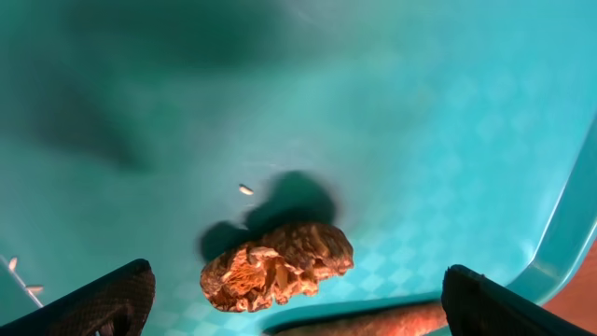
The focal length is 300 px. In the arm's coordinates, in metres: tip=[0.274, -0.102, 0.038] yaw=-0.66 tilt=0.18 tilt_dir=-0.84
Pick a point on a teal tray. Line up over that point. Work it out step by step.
Teal tray: pixel (395, 111)
Where the gripper would land: (279, 198)
Error right in the image ≈ 0.048 m
Error up in the image ≈ 0.037 m
Image right, in the arm's axes = (cos(yaw), sin(yaw)) = (cos(-0.66), sin(-0.66)) = (0.790, -0.613)
Image up, in the arm's axes = (-sin(yaw), cos(yaw)) = (0.613, 0.790)
Move = error right × image right + error up × image up = 0.048 × (0.790, -0.613) + 0.037 × (0.613, 0.790) = (0.061, 0.000) m
New position = tip + move = (0.274, -0.102) + (0.061, 0.000) = (0.335, -0.102) m
Distance to move = √(0.061² + 0.000²) = 0.061 m
Lined up before moving (within 0.02 m)? 0.061 ≥ 0.02, so no
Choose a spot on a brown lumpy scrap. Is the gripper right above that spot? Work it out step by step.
Brown lumpy scrap: pixel (274, 269)
Where the gripper would land: (279, 198)
Error right in the image ≈ -0.005 m
Error up in the image ≈ -0.025 m
Image right, in the arm's axes = (cos(yaw), sin(yaw)) = (cos(-0.66), sin(-0.66)) = (0.790, -0.613)
Image up, in the arm's axes = (-sin(yaw), cos(yaw)) = (0.613, 0.790)
Move = error right × image right + error up × image up = -0.005 × (0.790, -0.613) + (-0.025) × (0.613, 0.790) = (-0.019, -0.017) m
New position = tip + move = (0.274, -0.102) + (-0.019, -0.017) = (0.255, -0.119) m
Distance to move = √((-0.019)² + (-0.017)²) = 0.025 m
Lined up (within 0.02 m)? 0.025 ≥ 0.02, so no
